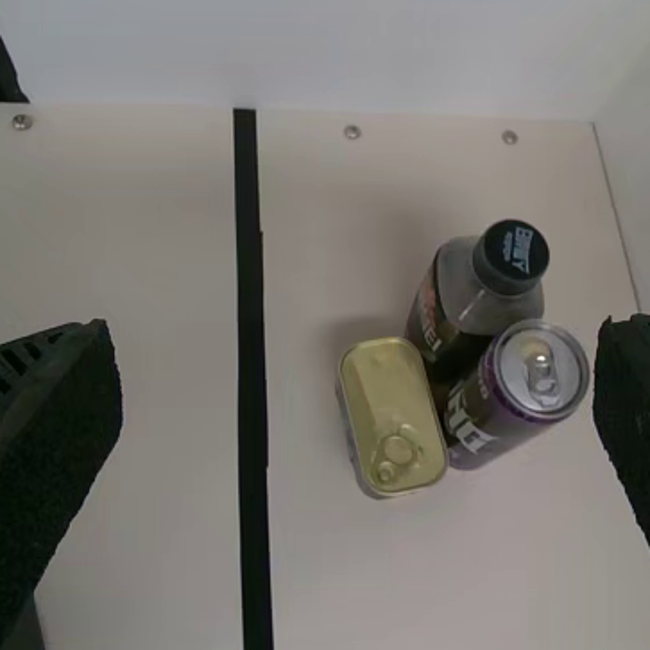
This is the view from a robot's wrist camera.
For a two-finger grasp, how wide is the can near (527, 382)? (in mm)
The can near (527, 382) is roughly 52 mm across.
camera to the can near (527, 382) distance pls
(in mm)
The can near (527, 382) appears at a camera distance of 372 mm.
